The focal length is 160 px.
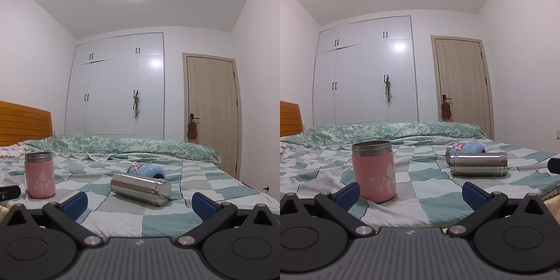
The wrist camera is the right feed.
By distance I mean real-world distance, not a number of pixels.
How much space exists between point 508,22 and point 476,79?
1127 millimetres

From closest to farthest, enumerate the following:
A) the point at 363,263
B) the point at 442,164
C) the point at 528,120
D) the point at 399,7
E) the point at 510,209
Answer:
the point at 363,263
the point at 510,209
the point at 442,164
the point at 528,120
the point at 399,7

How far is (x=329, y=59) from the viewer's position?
7.128 ft

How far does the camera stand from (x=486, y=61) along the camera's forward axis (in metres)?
2.38

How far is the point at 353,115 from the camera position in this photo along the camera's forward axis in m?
2.28

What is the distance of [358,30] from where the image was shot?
7.122 ft

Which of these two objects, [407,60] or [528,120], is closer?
[528,120]

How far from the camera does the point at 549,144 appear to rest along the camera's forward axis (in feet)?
4.28

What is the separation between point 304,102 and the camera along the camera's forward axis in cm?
194.3

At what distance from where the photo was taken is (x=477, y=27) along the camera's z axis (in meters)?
2.33

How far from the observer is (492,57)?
7.238 feet

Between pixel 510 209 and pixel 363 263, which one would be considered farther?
pixel 510 209

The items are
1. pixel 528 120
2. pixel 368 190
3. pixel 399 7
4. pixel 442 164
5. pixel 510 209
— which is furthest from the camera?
pixel 399 7

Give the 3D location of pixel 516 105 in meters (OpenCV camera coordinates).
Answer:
(1.310, -0.470, 1.873)

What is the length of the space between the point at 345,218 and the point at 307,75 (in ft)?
9.28

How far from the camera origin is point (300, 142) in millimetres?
1081

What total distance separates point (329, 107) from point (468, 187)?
2633 mm

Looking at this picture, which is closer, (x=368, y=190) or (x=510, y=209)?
(x=510, y=209)

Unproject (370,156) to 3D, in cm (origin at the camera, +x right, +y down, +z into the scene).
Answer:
(-8.5, 2.9, 26.7)

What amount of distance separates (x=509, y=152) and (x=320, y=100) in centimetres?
265.7

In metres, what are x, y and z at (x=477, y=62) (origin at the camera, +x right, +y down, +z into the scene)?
(0.988, -1.302, 2.376)

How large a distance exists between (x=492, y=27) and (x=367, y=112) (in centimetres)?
247.0

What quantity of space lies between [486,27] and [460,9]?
0.63 metres
